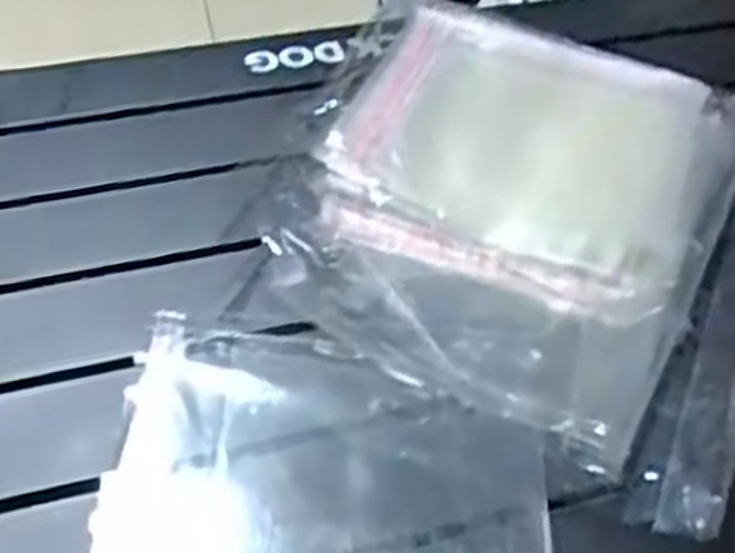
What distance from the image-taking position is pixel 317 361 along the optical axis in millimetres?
469

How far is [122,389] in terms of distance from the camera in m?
0.45

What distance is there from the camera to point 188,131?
57.2cm

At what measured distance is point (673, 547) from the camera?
0.42 meters

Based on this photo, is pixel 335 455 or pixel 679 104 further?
pixel 679 104

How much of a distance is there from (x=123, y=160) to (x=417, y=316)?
0.18 m

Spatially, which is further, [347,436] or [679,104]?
[679,104]

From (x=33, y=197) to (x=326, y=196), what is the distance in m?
0.15

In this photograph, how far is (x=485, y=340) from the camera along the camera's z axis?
0.48 meters

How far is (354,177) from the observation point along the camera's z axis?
534 millimetres

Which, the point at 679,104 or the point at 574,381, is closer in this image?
the point at 574,381

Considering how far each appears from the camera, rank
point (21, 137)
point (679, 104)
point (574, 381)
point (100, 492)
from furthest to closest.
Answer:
point (679, 104), point (21, 137), point (574, 381), point (100, 492)

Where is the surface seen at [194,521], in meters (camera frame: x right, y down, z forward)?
(-0.069, 0.098, 0.410)

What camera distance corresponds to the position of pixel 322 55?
62.4 cm

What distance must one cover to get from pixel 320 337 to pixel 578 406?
11.9 centimetres

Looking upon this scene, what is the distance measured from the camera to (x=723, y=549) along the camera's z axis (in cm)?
42.1

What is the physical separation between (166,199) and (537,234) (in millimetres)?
191

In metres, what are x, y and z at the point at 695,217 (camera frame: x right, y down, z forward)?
(0.167, -0.030, 0.536)

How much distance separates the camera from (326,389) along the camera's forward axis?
457 mm

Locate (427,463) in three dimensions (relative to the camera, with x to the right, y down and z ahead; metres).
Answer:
(0.025, 0.079, 0.440)

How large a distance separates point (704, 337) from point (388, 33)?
0.877 ft

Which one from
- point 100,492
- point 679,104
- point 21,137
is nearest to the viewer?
point 100,492

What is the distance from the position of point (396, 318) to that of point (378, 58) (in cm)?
20.1
